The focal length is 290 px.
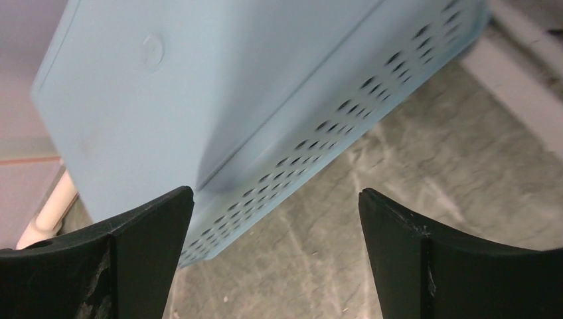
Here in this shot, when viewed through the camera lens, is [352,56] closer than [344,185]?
Yes

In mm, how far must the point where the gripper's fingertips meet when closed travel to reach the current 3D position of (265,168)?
14

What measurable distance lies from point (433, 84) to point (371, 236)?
10.8 centimetres

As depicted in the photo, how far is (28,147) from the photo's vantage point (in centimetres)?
26.0

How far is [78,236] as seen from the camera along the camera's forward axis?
8.3 cm

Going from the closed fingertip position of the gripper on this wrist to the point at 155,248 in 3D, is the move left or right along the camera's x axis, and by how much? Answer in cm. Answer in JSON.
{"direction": "left", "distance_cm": 4.4}

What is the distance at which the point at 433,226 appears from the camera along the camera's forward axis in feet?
0.299

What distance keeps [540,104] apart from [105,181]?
0.271 metres

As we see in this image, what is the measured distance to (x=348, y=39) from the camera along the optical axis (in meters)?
0.118

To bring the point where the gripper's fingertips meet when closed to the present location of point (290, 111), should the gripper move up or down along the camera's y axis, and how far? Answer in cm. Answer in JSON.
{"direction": "up", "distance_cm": 4.0}

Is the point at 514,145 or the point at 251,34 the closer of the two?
the point at 251,34

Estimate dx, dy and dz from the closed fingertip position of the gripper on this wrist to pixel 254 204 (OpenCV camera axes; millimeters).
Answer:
(-16, 13, 47)

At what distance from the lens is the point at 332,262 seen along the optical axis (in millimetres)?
215

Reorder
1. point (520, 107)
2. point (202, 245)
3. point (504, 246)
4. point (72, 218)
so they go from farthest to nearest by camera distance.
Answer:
point (72, 218)
point (202, 245)
point (520, 107)
point (504, 246)

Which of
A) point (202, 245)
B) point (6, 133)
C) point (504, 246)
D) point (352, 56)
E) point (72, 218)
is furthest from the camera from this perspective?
point (72, 218)

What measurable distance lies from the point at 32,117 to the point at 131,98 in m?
0.201

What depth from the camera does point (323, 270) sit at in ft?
0.718

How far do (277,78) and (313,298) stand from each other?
175 millimetres

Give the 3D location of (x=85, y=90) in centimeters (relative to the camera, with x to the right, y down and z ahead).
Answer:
(-14.3, -4.8, 20.2)

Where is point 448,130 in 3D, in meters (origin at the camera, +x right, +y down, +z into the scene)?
(0.098, -0.017, 0.174)

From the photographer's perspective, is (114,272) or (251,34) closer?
(114,272)

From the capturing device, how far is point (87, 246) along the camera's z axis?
0.073 metres

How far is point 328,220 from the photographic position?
0.214 metres

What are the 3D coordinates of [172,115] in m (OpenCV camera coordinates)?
(-0.065, -0.024, 0.163)

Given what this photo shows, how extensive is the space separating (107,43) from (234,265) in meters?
0.199

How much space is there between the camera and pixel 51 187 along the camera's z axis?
40.4 cm

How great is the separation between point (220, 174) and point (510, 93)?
0.544 feet
